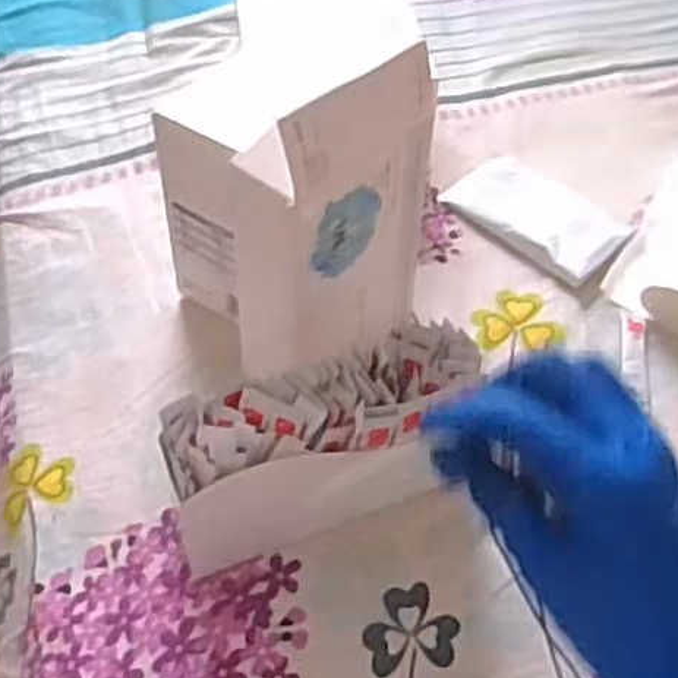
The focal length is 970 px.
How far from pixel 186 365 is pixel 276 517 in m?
0.14

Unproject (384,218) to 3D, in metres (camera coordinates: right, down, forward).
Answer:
(0.026, -0.067, 0.528)

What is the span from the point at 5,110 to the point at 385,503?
20.06 inches

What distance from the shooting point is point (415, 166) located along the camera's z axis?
522 mm

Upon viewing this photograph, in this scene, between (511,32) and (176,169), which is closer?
(176,169)

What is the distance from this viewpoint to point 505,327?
651 millimetres

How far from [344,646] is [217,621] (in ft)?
0.22

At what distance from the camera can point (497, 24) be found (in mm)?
889

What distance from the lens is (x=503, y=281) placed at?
0.68 metres

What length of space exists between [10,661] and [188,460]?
0.595 ft

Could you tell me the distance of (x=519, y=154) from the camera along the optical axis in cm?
77.1

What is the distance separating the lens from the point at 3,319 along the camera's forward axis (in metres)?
0.69

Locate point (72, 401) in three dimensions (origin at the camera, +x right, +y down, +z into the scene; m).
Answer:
(-0.168, 0.038, 0.632)

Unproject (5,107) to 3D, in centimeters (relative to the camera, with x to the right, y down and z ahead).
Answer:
(-28.3, -19.9, 82.6)

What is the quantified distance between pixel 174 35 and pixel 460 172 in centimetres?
29.9

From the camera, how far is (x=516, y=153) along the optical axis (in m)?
0.77

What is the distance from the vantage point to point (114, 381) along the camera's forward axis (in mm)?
631

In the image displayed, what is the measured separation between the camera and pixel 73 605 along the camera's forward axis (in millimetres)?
548

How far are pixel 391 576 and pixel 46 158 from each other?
45.4 centimetres
